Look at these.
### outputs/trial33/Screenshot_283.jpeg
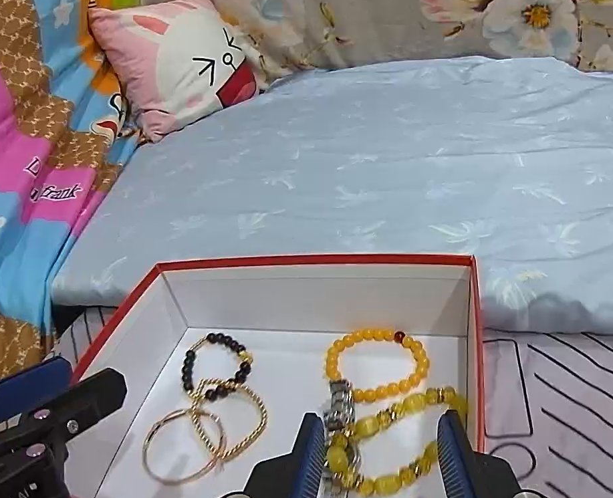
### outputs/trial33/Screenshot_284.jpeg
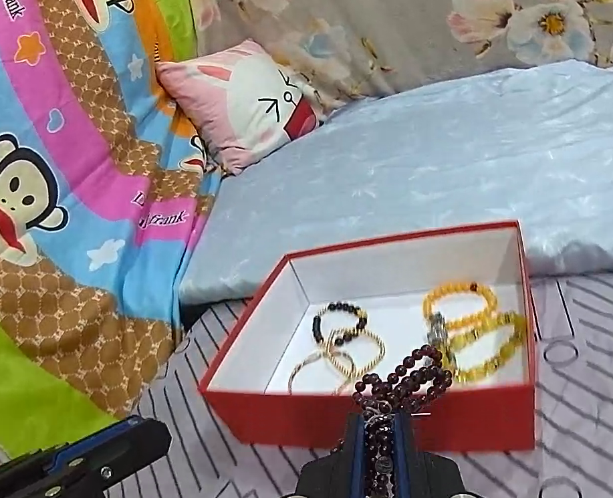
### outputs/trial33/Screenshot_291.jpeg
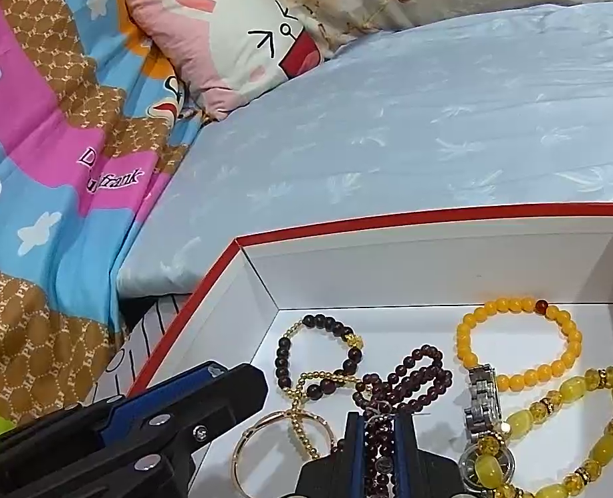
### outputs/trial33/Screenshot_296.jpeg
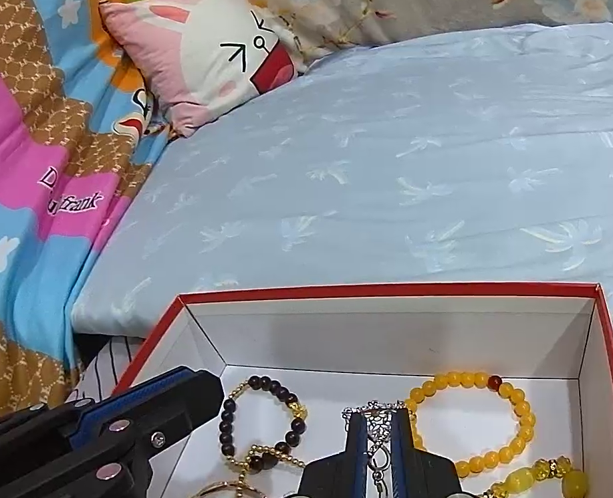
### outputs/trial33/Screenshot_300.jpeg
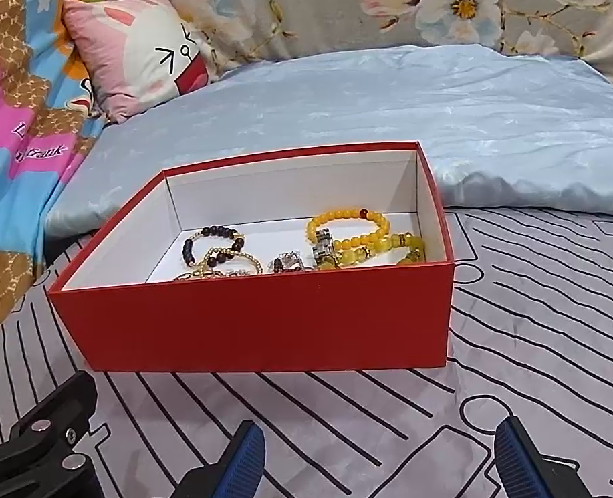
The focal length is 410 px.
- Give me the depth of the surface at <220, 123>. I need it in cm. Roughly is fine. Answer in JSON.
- {"answer_cm": 59}
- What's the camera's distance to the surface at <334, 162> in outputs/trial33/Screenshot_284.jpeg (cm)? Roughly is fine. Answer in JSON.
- {"answer_cm": 75}
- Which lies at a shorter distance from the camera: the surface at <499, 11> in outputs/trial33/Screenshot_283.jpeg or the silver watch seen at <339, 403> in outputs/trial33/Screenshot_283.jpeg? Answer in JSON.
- {"answer": "silver watch seen at <339, 403> in outputs/trial33/Screenshot_283.jpeg"}
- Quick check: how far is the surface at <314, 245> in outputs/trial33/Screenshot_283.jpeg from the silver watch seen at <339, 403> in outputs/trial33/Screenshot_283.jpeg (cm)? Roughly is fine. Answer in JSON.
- {"answer_cm": 14}
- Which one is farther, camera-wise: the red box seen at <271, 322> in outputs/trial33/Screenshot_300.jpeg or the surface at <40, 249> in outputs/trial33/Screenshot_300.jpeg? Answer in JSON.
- {"answer": "surface at <40, 249> in outputs/trial33/Screenshot_300.jpeg"}
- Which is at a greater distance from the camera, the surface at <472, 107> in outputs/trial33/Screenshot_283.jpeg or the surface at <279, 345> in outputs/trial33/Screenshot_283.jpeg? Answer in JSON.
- {"answer": "surface at <472, 107> in outputs/trial33/Screenshot_283.jpeg"}
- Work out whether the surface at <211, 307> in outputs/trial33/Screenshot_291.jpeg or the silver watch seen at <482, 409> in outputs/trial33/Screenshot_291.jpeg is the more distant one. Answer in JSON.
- {"answer": "surface at <211, 307> in outputs/trial33/Screenshot_291.jpeg"}
